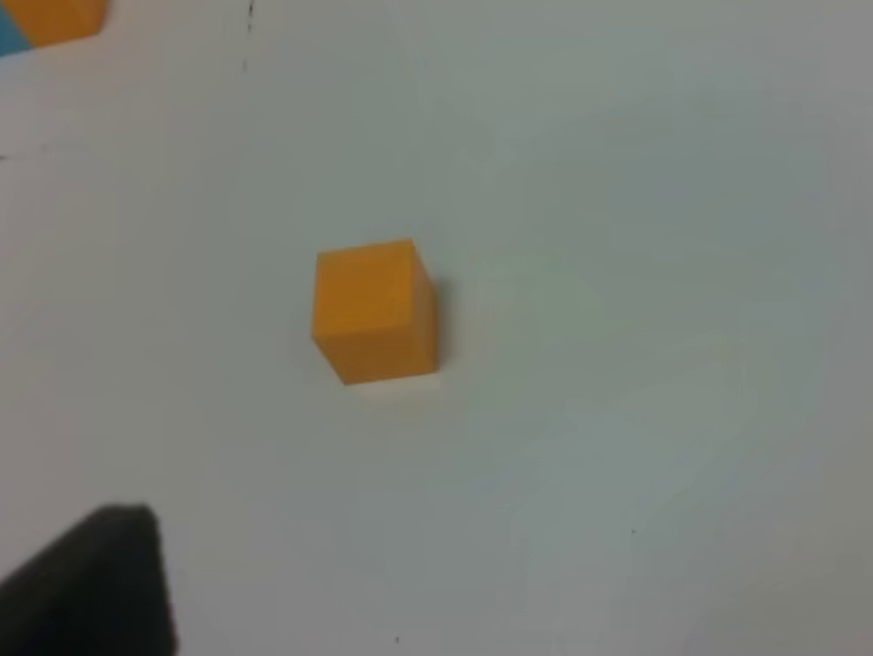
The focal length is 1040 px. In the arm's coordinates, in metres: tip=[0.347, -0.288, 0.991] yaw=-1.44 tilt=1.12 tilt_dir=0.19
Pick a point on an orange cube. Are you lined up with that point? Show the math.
Orange cube: at (377, 309)
Where the gripper would land if it went straight down: below the image
Offset right in the image: about -0.055 m
Offset up in the image: about 0.164 m
Image right, in the arm's axes = (cos(yaw), sin(yaw)) = (cos(-1.44), sin(-1.44)) = (0.130, -0.991)
Image up, in the arm's axes = (-sin(yaw), cos(yaw)) = (0.991, 0.130)
Move = offset right * image right + offset up * image up = -0.055 * (0.130, -0.991) + 0.164 * (0.991, 0.130) = (0.155, 0.076) m
Goal = tip + move = (0.347, -0.288) + (0.155, 0.076) = (0.502, -0.212) m
Length of the move = sqrt(0.155^2 + 0.076^2) = 0.173 m
Lined up (within 0.02 m)? 0.173 >= 0.02, so no
